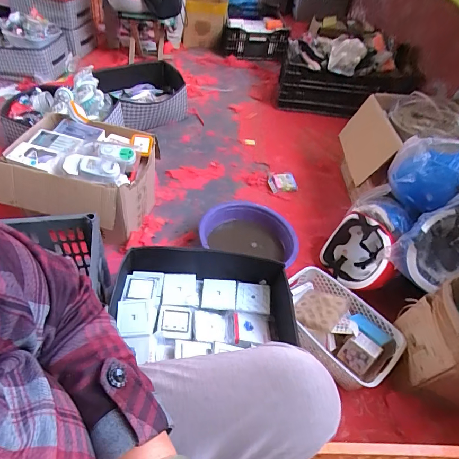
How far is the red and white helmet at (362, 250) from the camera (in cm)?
96.7
